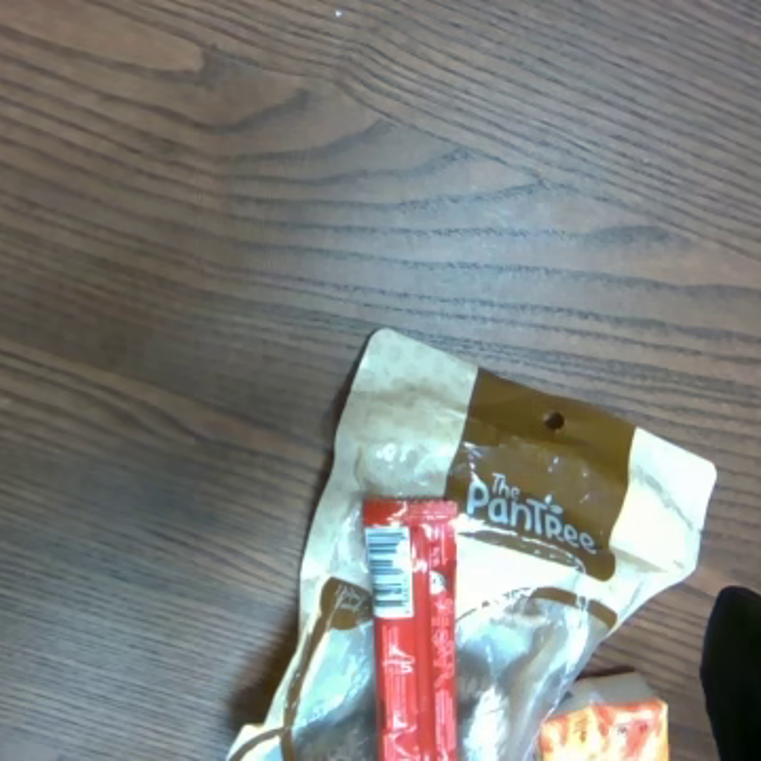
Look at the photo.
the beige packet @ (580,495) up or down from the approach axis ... down
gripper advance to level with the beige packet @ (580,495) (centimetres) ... 14
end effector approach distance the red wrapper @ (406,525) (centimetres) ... 13
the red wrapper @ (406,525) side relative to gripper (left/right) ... right
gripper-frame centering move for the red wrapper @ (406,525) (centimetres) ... right: 3, down: 8
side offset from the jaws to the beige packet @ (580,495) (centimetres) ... right: 9
